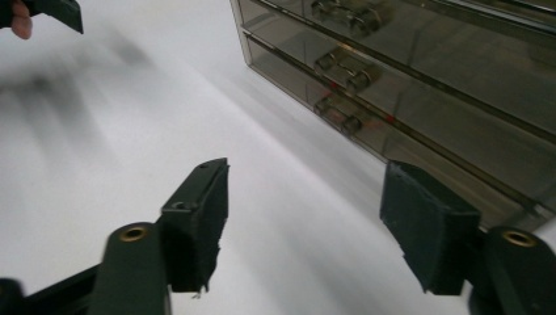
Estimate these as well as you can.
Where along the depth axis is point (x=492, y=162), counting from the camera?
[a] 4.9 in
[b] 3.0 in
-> [a]
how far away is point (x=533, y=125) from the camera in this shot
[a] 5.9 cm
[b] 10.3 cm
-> [b]
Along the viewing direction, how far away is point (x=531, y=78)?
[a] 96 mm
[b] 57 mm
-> [a]
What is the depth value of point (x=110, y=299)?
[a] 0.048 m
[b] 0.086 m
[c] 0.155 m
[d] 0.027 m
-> [a]
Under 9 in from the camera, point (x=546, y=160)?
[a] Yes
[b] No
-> [a]
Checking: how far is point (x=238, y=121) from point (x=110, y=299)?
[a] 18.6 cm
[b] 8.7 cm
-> [a]
